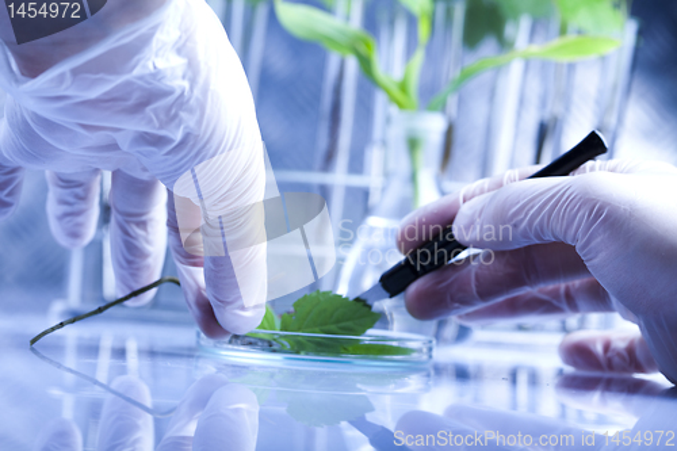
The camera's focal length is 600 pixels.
1. Is the petri dish at (325,346) at less than 0.1 metres from the camera?
[A] Yes [B] No
B
2. Estimate the distance from the camera to the green leaf at (531,53).
[A] 0.20 metres [B] 0.37 metres
B
3. Would the plant stem at (104,308) be farther from the viewpoint than the surface at (539,299)?
[A] No [B] Yes
A
4. Give the 3D distance separating the surface at (539,299) and the petri dish at (325,346).
[A] 0.13 metres [B] 0.07 metres
A
